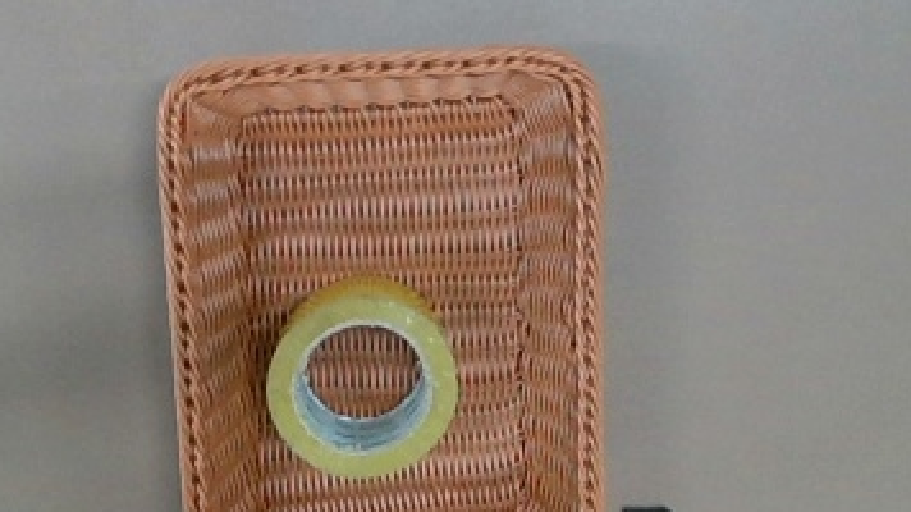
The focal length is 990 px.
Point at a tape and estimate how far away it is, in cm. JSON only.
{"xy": [356, 446], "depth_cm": 59.1}
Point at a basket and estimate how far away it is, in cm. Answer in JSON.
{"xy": [443, 175], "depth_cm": 60.5}
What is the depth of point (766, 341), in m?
0.63
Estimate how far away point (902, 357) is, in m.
0.63
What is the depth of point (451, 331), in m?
0.62
